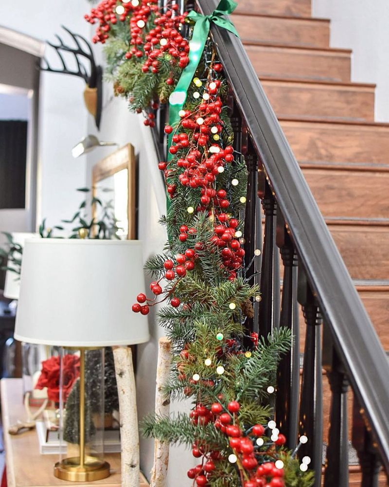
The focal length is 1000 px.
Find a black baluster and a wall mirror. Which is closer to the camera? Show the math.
Black baluster: pixel (293, 356), depth ≈ 215.0 cm
Wall mirror: pixel (116, 189), depth ≈ 342.5 cm
Comparison: 215.0 < 342.5
Answer: black baluster
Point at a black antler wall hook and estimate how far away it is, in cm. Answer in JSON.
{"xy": [80, 71], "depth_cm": 415.0}
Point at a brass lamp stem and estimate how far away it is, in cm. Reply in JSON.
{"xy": [82, 407], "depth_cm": 280.0}
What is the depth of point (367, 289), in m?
2.874
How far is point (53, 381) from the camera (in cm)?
315.1
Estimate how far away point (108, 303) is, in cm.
266.7
